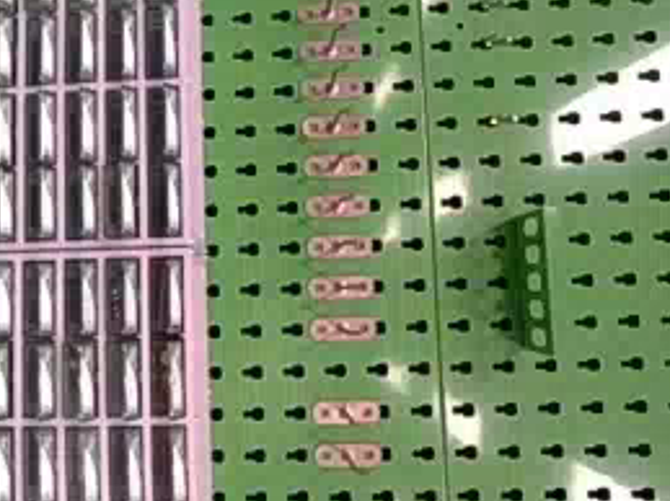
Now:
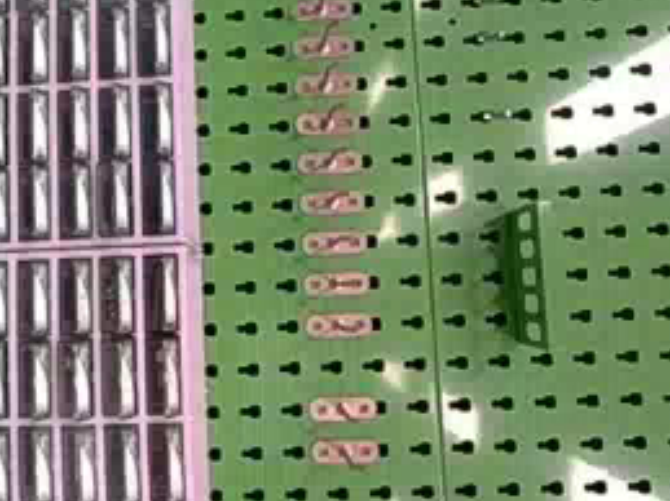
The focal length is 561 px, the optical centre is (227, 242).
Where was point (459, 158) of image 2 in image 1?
[465, 163]
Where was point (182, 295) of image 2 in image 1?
[187, 297]
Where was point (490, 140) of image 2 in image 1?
[496, 145]
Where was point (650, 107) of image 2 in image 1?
[658, 113]
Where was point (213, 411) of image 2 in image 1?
[216, 413]
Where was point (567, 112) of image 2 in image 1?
[575, 117]
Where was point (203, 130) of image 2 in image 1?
[209, 132]
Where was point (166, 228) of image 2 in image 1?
[172, 230]
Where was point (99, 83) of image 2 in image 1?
[107, 85]
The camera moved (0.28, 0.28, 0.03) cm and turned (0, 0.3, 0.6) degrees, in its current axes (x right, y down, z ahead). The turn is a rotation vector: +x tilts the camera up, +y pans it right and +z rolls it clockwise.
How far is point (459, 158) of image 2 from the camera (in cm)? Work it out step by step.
In image 1: (465, 163)
Lens distortion: small
With the camera's turn undone = (465, 163) rotated by (0, -0.3, -0.6) degrees = (461, 161)
Disparity in y = 161 - 158 = 3 px, too small to triangulate
Depth ≈ 68.2 cm
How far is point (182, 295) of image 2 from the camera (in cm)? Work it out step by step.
In image 1: (187, 297)
Lens distortion: small
With the camera's turn undone = (187, 297) rotated by (0, -0.3, -0.6) degrees = (185, 297)
Disparity in x = 185 - 182 = 3 px, too small to triangulate
Depth ≈ 53.9 cm
